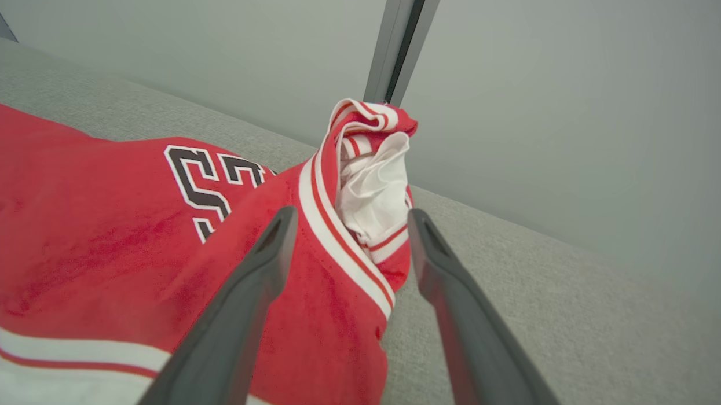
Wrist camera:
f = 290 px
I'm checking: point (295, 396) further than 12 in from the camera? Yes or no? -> no
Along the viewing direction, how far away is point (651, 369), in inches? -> 8.0 in
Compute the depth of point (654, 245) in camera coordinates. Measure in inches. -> 19.2 in
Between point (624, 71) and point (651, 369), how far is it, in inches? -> 13.3 in
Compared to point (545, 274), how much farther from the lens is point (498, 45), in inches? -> 4.4 in
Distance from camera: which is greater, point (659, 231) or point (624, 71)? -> point (659, 231)
